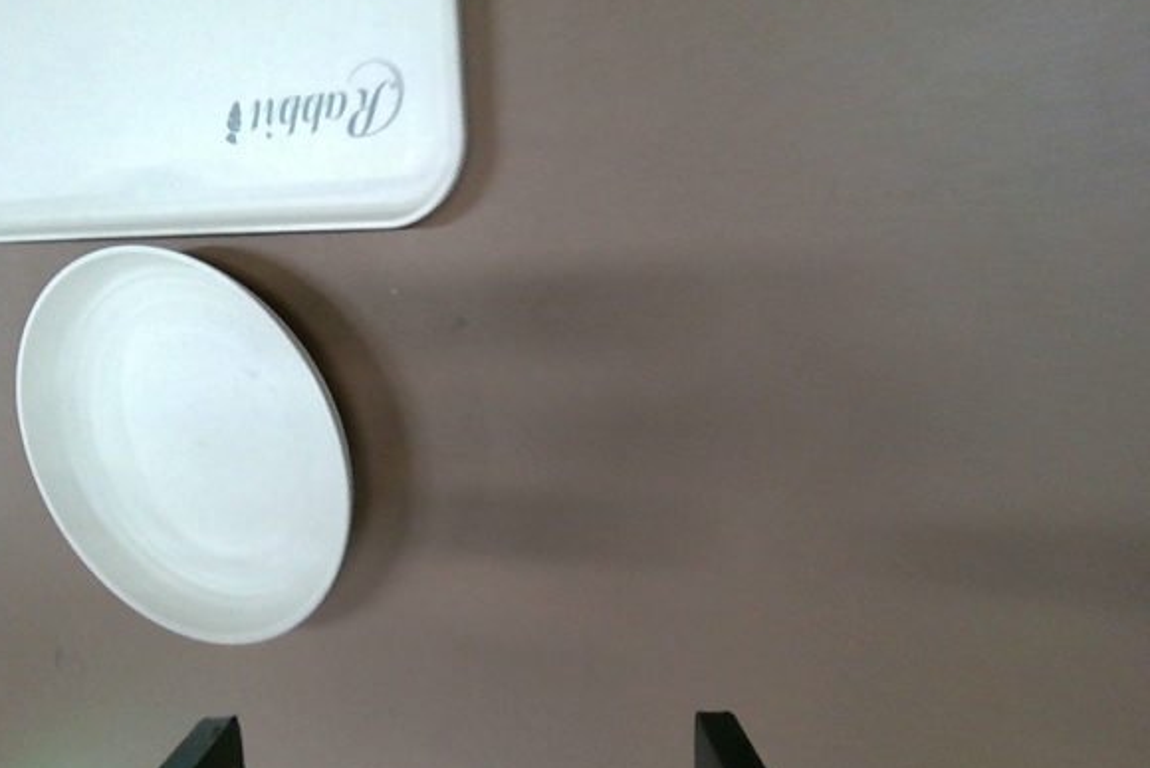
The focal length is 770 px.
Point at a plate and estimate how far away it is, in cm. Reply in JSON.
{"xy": [187, 453], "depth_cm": 38.4}
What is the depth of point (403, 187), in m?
0.300
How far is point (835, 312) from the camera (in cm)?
26.1
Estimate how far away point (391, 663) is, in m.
0.381
